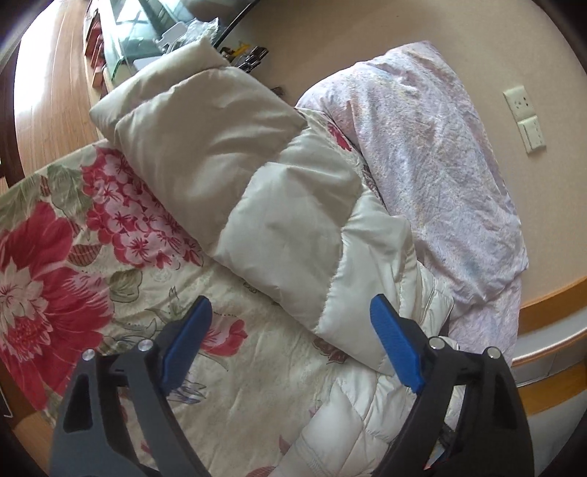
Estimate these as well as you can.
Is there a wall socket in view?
Yes, there is one on the wall at the right.
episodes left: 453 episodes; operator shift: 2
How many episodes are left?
There are 453 episodes left.
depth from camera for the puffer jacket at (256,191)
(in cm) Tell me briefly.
Somewhere near 15.1 cm.
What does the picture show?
A gripper is held over a bed with a floral cover, where a pale puffy quilted item lies beside a crumpled light-coloured blanket.
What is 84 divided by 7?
It is 12.
